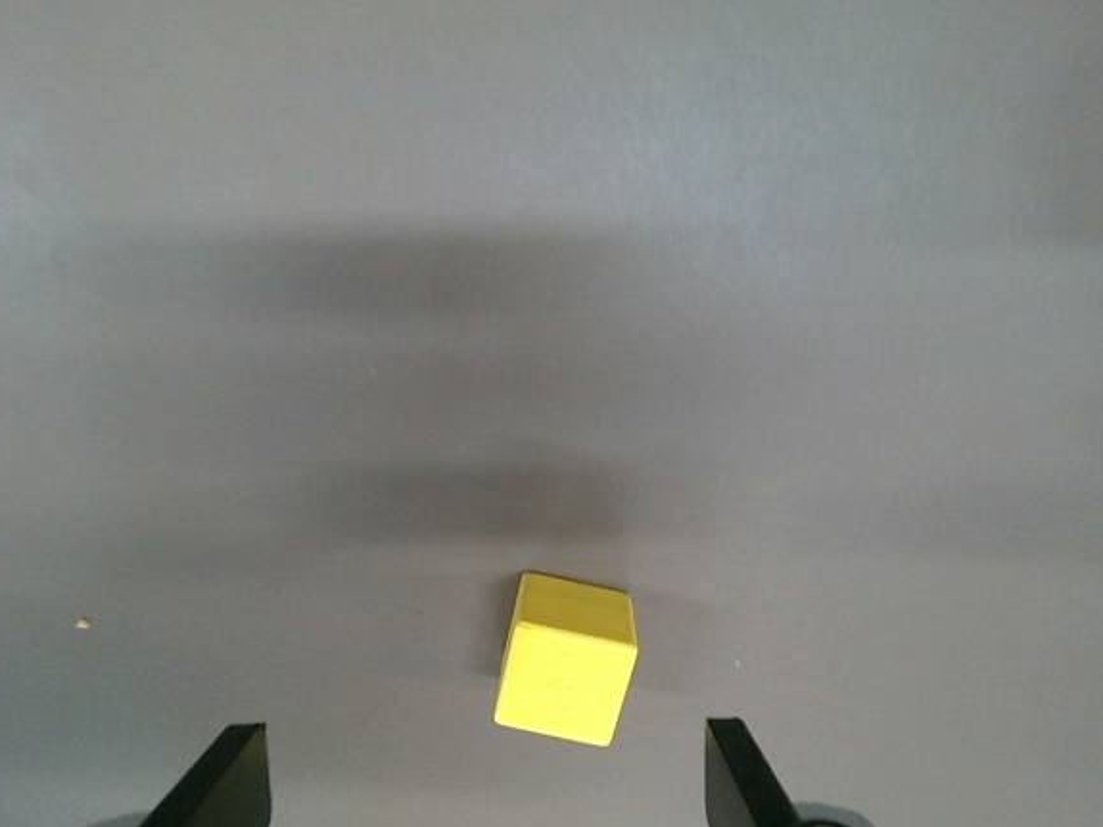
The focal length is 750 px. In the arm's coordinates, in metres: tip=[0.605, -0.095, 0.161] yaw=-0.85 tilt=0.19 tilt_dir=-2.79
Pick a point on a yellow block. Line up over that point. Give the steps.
Yellow block: pixel (572, 647)
Where the gripper would land: (533, 487)
Gap right in the picture ≈ 0.018 m
Gap up in the picture ≈ -0.051 m
Picture right, in the arm's axes = (cos(yaw), sin(yaw)) = (cos(-0.85), sin(-0.85)) = (0.660, -0.751)
Picture up, in the arm's axes = (-sin(yaw), cos(yaw)) = (0.751, 0.660)
Move = gap right × picture right + gap up × picture up = 0.018 × (0.660, -0.751) + (-0.051) × (0.751, 0.660) = (-0.026, -0.047) m
New position = tip + move = (0.605, -0.095) + (-0.026, -0.047) = (0.579, -0.142) m
Distance to move = √((-0.026)² + (-0.047)²) = 0.054 m
Lined up before the move (within 0.02 m)? 0.054 ≥ 0.02, so no
